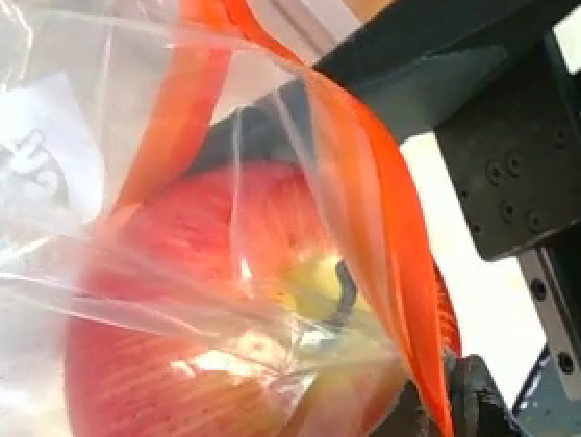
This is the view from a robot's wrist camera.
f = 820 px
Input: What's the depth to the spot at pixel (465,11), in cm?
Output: Somewhere near 15.6 cm.
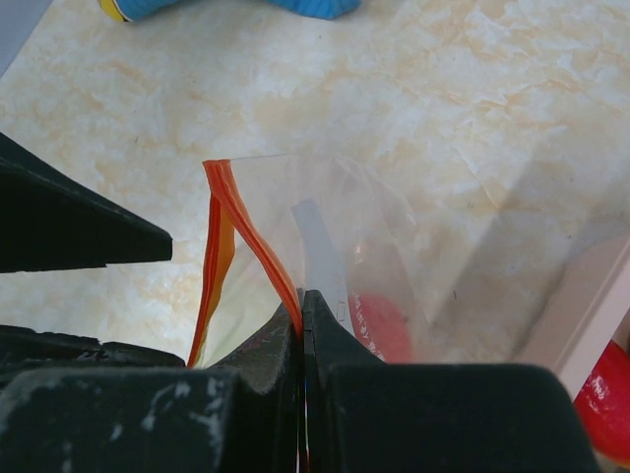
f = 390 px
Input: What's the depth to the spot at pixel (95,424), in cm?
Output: Somewhere near 3.0 cm.
